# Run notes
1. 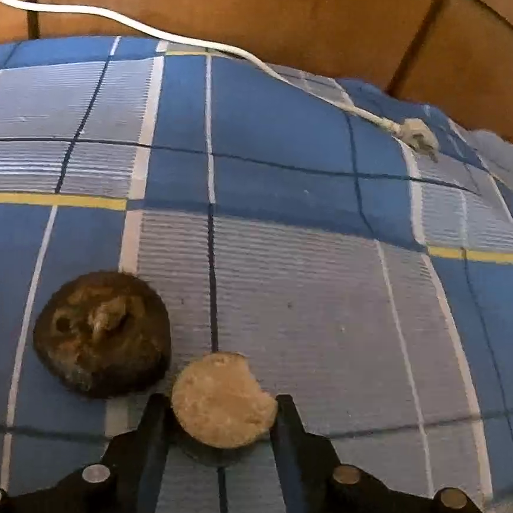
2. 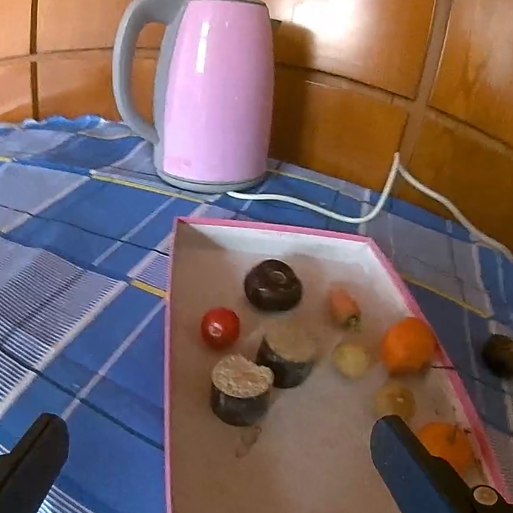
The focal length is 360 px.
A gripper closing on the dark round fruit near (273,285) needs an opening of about 4.0 centimetres.
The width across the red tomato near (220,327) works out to 2.5 centimetres.
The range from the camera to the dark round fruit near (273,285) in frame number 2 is 25.5 centimetres.
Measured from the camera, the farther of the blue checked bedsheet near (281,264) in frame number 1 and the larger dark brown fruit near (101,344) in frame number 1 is the blue checked bedsheet.
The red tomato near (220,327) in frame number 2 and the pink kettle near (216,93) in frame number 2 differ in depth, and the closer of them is the red tomato.
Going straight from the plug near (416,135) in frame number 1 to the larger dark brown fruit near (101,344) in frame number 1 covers 27.4 centimetres.
